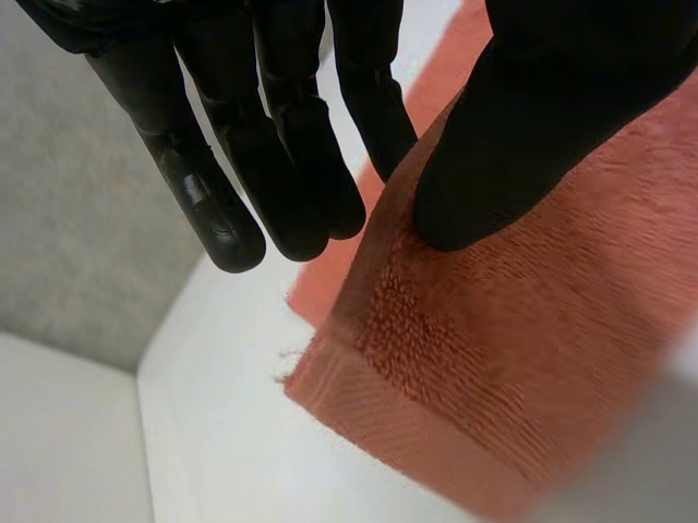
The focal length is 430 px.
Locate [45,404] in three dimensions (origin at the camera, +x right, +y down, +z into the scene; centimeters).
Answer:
(-34.7, 16.0, 48.3)

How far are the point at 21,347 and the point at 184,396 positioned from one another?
27.9cm

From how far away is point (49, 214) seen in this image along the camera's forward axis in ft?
1.930

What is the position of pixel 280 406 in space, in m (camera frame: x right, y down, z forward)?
(-0.054, 0.111, 0.334)

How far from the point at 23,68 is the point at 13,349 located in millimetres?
363

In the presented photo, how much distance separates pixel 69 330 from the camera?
25.04 inches

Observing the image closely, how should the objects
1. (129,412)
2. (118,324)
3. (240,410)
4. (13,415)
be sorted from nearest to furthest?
(240,410)
(13,415)
(129,412)
(118,324)

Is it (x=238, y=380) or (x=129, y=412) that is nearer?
(x=238, y=380)

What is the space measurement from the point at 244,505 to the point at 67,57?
1.932 feet

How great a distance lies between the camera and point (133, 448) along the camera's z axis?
19.28 inches

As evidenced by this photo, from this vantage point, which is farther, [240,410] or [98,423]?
[98,423]

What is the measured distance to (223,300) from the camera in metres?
0.528

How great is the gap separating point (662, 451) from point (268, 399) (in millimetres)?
271

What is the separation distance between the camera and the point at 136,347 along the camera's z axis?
0.686m

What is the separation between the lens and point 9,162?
1.817 feet

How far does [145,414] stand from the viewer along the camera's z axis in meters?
0.552

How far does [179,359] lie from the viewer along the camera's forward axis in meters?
0.547

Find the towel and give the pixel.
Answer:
(469,360)
